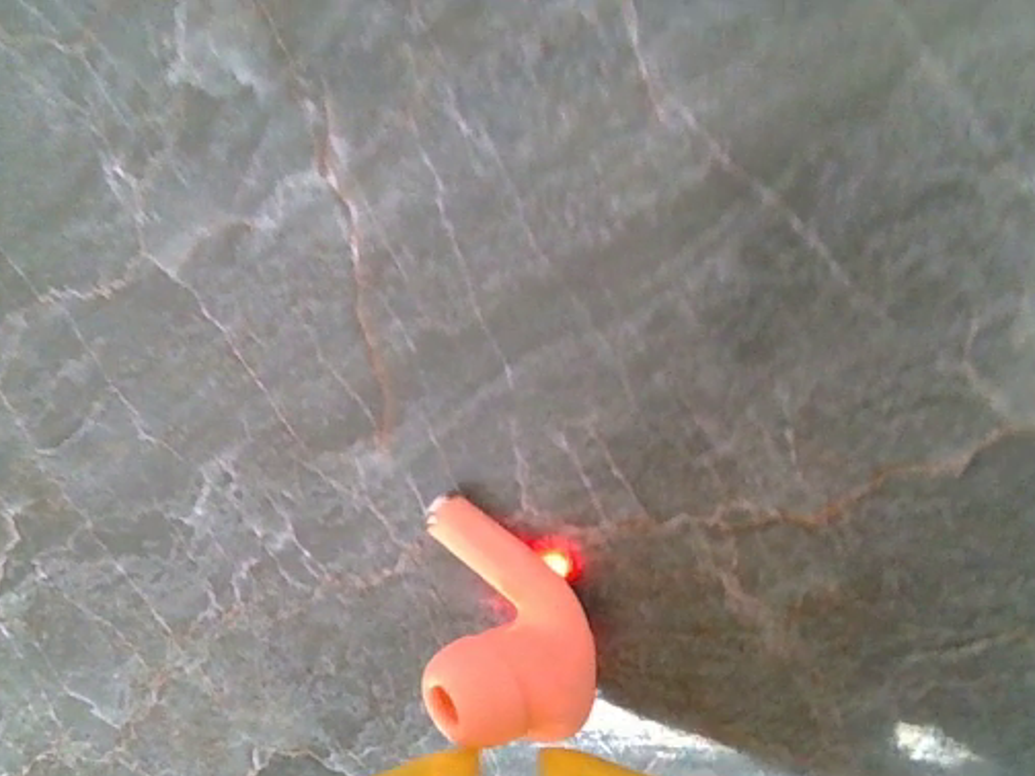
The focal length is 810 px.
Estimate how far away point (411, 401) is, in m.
0.10
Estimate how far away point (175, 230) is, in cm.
10.7
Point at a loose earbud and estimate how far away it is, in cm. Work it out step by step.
Position in the image: (510, 666)
Opposite edges: (509, 530), (509, 742)
Apparent size = 742 - 530 = 212 px
Physical size ≈ 2.5 cm
Distance = focal length * physical size / apparent size = 810 * 2.5 / 212 = 9.6 cm
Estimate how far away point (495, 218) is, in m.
0.09
